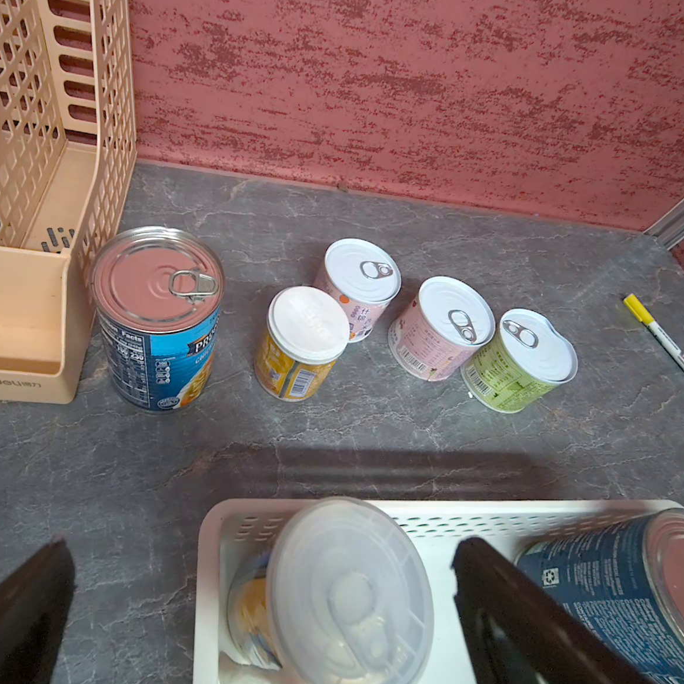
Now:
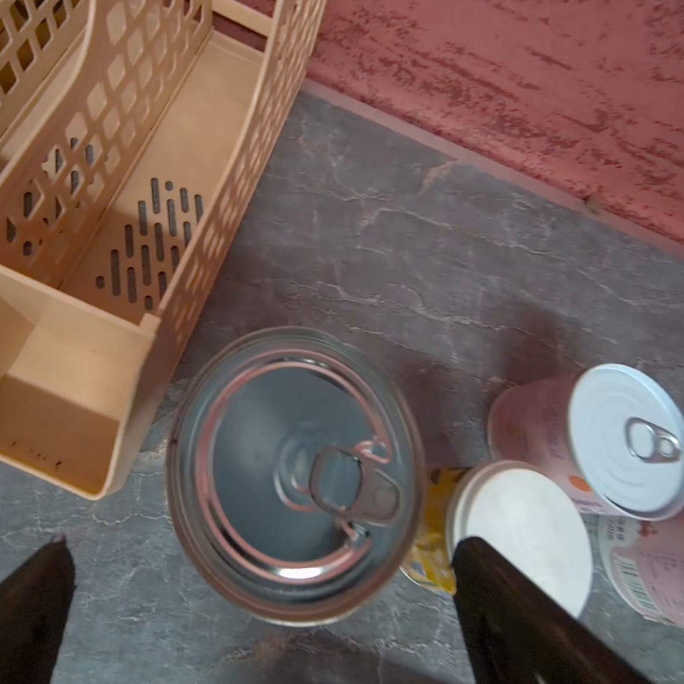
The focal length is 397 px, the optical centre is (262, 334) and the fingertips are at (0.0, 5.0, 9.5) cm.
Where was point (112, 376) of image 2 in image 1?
[49, 339]
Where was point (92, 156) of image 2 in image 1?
out of view
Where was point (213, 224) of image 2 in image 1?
[92, 220]
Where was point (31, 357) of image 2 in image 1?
out of view
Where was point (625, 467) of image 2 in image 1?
[364, 284]
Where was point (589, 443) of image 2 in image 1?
[341, 277]
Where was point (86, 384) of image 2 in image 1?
[32, 348]
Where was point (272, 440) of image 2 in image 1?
[145, 274]
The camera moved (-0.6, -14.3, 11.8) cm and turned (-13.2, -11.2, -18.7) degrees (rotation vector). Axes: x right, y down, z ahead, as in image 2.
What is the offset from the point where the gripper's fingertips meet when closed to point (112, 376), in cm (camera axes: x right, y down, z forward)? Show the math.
Match in image 1: (49, 339)
Lens distortion: small
With the camera's turn undone = (49, 339) rotated by (13.2, 11.2, 18.7) degrees = (157, 196)
Shift in y = 196 - 376 = -180 px
Pixels from centre = 196 - 334 = -138 px
Depth = (focal length * move down - pixels from centre * move ahead) / shift = (397 * (-14.3) - (-138) * 11.8) / (-180) = (-5677.1 - (-1628.4)) / (-180) = -4048.7 / (-180) = 22.5 cm
Right of the camera ≈ -8.6 cm
Down from the camera ≈ 2.2 cm
Offset = (right, down, depth) - fingertips = (-8.6, 2.2, 22.5) - (0.0, 5.0, 9.5) = (-8.6, -2.8, 13.0) cm
Is that point where the fingertips would close? no
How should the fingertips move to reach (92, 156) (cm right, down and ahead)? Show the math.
Match in image 1: out of view, so can't triangulate
Depth by eye ≈ 23.2 cm
Right of the camera ≈ -10.0 cm
Down from the camera ≈ -9.8 cm
Offset = (right, down, depth) - fingertips = (-10.0, -9.8, 23.2) - (0.0, 5.0, 9.5) = (-10.0, -14.8, 13.7) cm
Is that point where the fingertips would close? no
